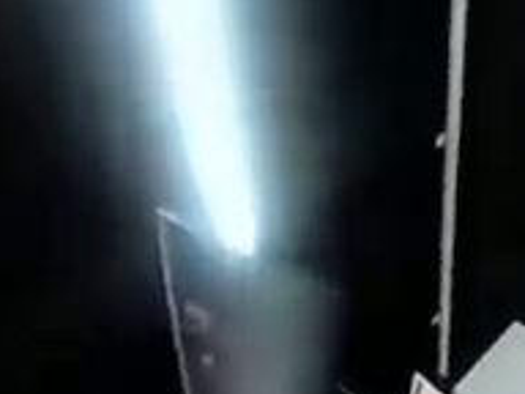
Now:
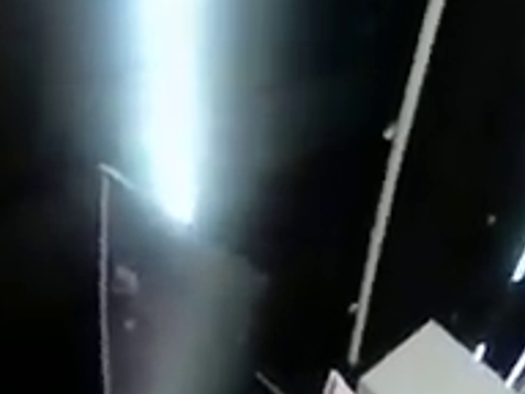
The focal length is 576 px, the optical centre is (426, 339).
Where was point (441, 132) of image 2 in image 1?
[486, 124]
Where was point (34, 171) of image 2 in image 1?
[93, 232]
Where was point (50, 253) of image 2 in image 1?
[123, 308]
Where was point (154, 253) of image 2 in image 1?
[221, 285]
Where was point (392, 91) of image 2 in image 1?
[434, 97]
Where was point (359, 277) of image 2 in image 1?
[436, 289]
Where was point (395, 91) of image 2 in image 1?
[437, 97]
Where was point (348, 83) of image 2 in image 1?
[390, 97]
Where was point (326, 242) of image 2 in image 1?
[397, 257]
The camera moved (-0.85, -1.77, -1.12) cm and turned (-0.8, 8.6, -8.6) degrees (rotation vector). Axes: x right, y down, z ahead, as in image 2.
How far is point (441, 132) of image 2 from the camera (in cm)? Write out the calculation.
Same point in image 1: (486, 124)
Lens distortion: too large to triangulate
Depth: about 361.2 cm
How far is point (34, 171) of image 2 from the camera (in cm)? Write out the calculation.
Same point in image 1: (93, 232)
Lens distortion: too large to triangulate
Depth: about 176.6 cm
